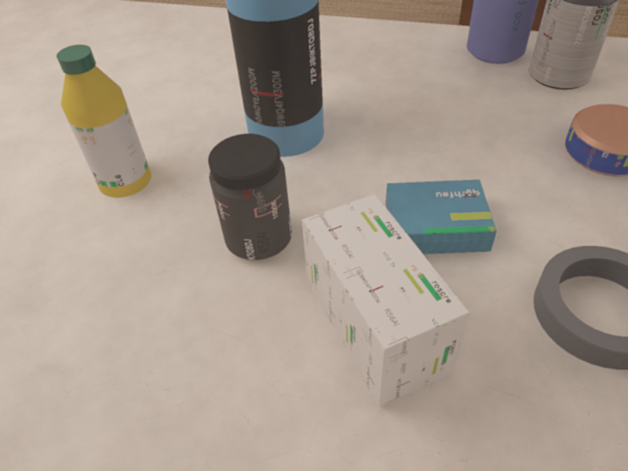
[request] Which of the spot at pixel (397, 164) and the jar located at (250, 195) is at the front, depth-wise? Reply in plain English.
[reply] It looks like the jar located at (250, 195) is nearer.
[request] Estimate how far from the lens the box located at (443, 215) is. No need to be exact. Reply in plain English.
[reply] Looks like 49 centimeters.
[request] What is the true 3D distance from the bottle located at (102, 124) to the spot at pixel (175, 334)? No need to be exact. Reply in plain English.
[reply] About 21 centimeters, straight-line.
